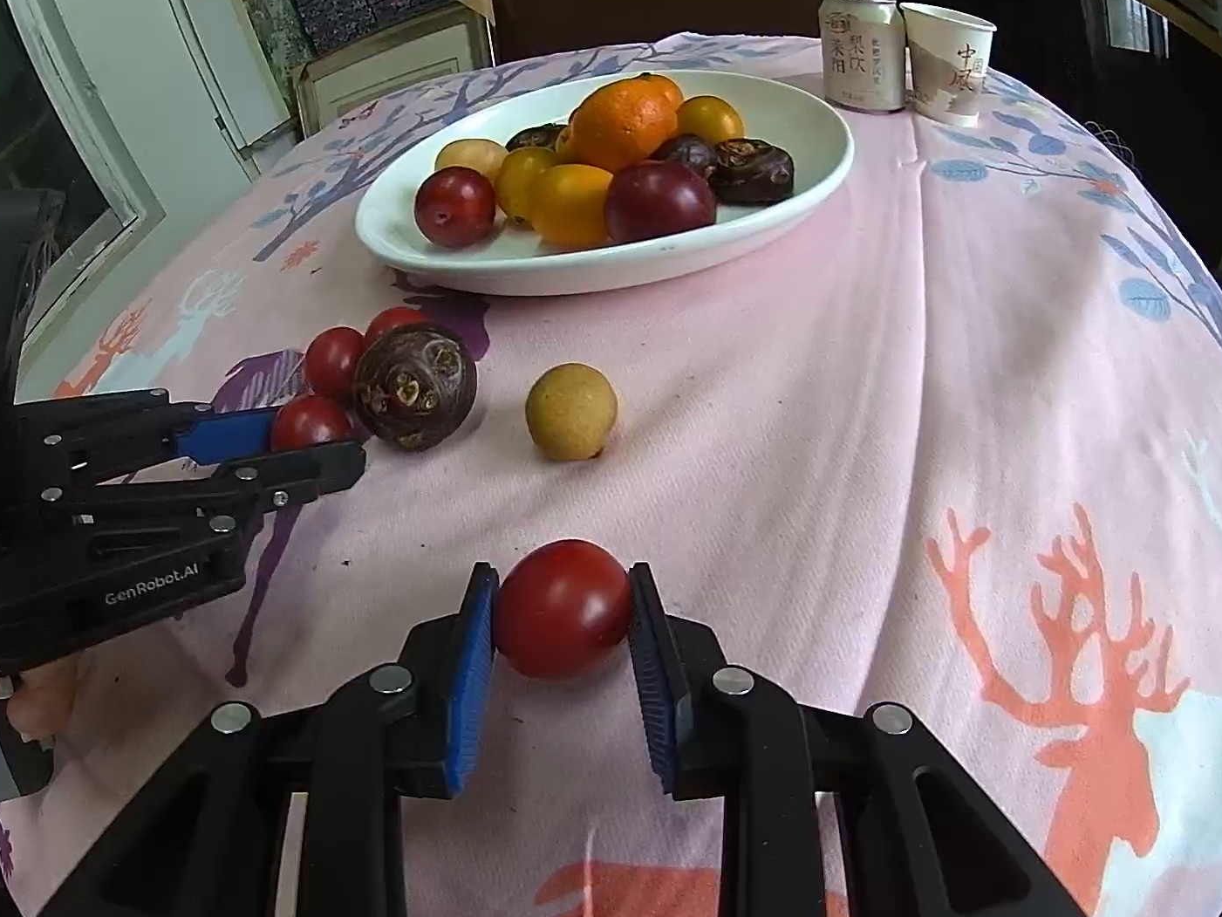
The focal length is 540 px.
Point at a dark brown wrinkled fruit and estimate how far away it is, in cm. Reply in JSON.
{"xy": [417, 379], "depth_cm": 16.4}
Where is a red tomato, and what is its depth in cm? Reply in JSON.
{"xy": [562, 611], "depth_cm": 10.4}
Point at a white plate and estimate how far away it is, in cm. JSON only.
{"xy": [780, 114], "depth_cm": 24.7}
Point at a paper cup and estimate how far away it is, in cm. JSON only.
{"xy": [950, 67], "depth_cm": 21.9}
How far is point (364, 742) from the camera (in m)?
0.062
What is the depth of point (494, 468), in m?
0.170
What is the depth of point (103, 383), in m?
0.309
